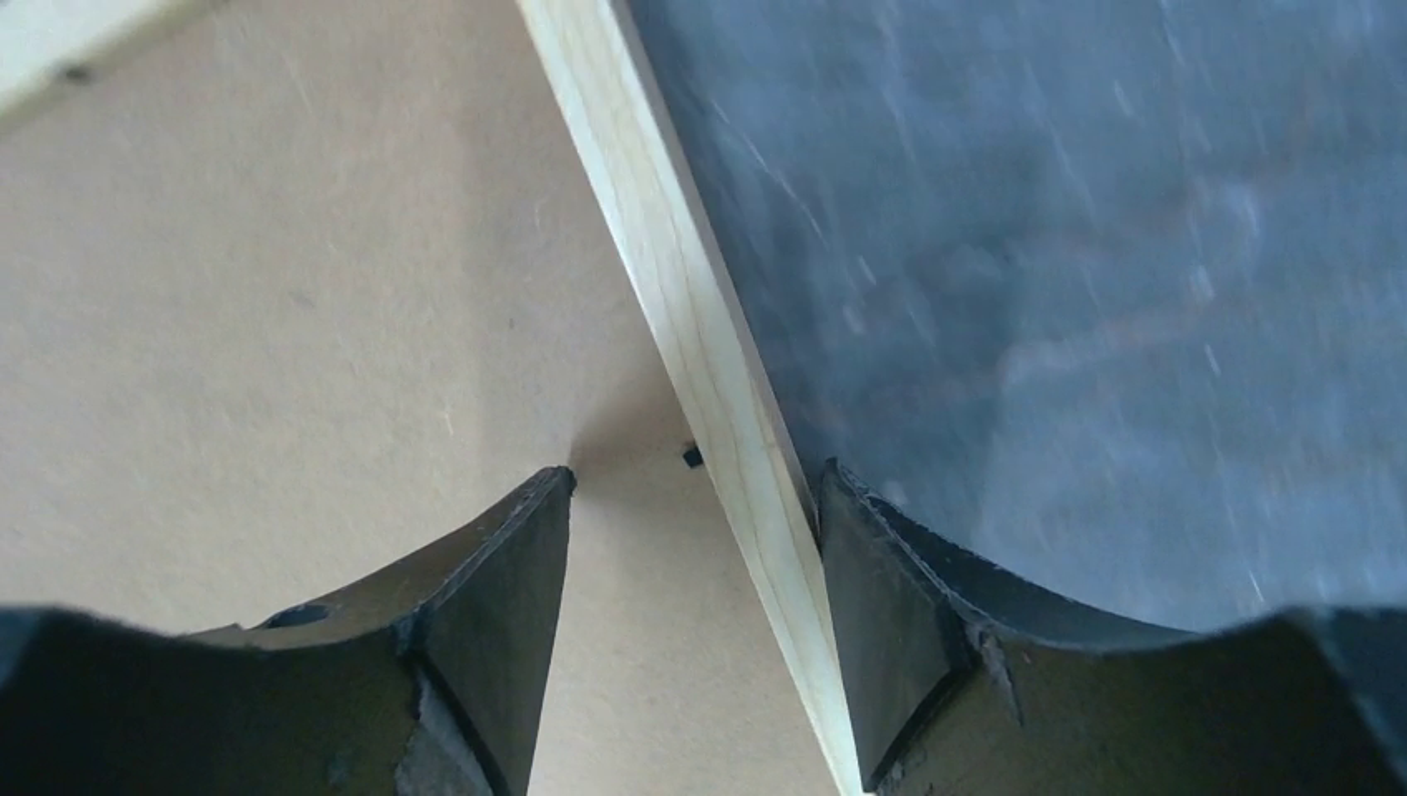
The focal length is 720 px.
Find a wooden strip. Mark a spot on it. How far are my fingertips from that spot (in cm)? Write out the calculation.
Where the fingertips would meet: pixel (692, 481), depth ~ 15.0 cm
Wooden strip: pixel (705, 335), depth ~ 14.4 cm
Forward = object depth - fingertip depth = 14.4 - 15.0 = -0.6 cm
Right of the fingertips ~ 0.3 cm
Down from the fingertips ~ -3.0 cm
Distance = sqrt(forward**2 + right**2 + down**2) = sqrt((-0.6)**2 + 0.3**2 + (-3.0)**2) = 3.1 cm
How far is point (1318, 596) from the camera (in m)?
0.15
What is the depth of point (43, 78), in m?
0.15
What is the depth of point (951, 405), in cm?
14.7
